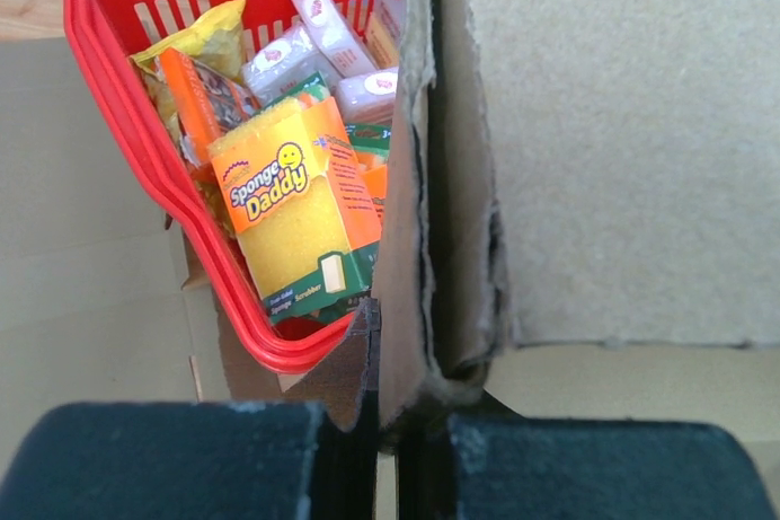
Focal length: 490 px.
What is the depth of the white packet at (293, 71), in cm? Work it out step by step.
Actual span ≈ 6.6 cm
Edge pixels: (258, 98), (320, 52)
Span in pixels = √((320 - 258)² + (98 - 52)²) = 77 px
Distance from the camera = focal length · actual span / span in pixels = 490 · 6.6 / 77 = 42.0 cm
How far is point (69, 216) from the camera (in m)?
0.444
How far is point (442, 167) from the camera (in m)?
0.071
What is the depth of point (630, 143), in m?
0.062
